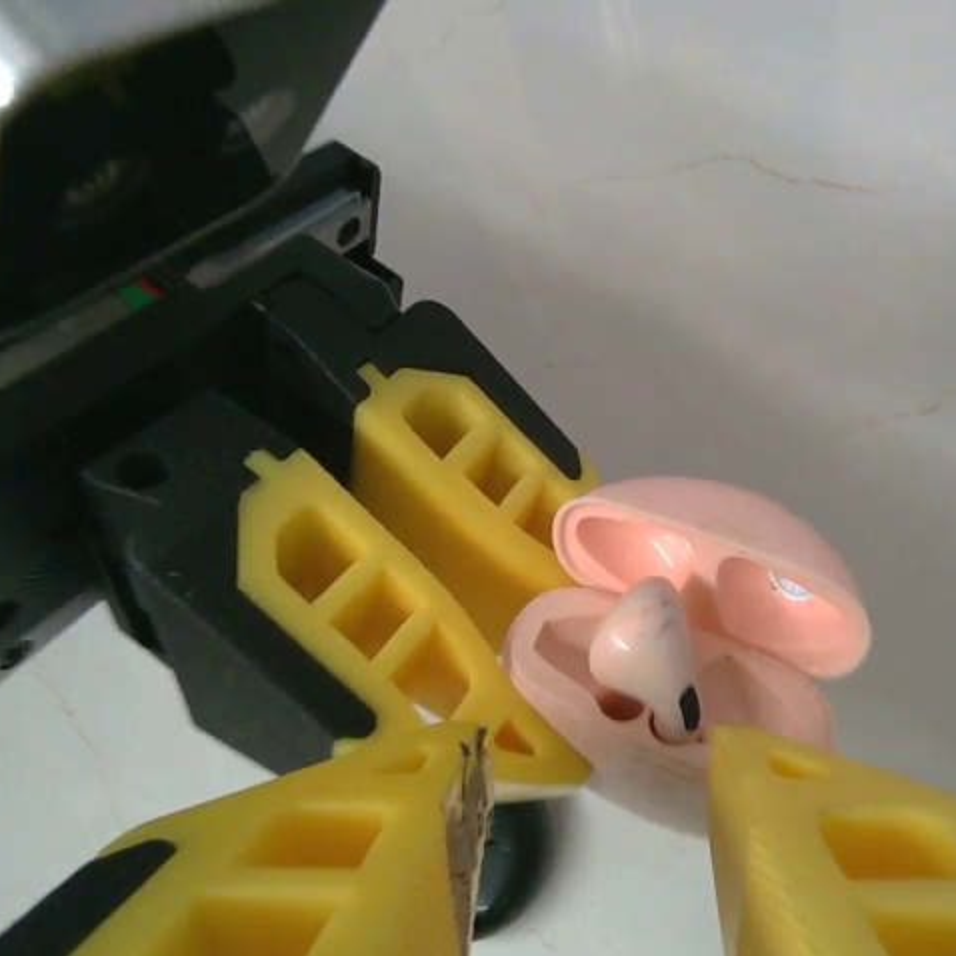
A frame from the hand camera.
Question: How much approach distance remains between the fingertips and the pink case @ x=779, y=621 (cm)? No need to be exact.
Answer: 2 centimetres.

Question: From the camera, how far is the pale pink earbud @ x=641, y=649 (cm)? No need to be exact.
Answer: 10 centimetres.

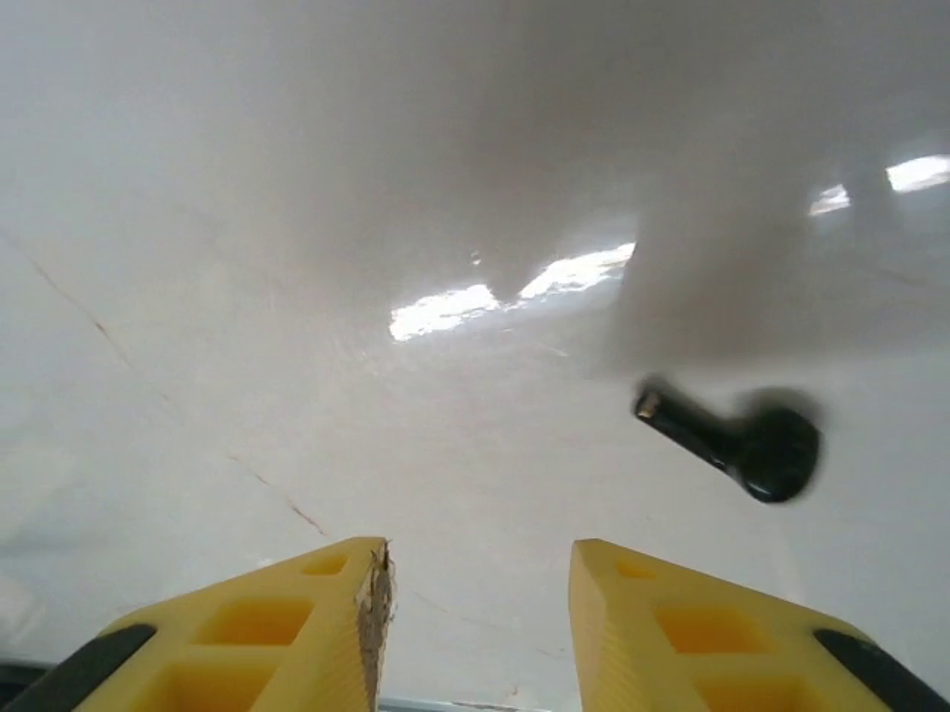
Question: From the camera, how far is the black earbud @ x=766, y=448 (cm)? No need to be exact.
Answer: 10 centimetres.

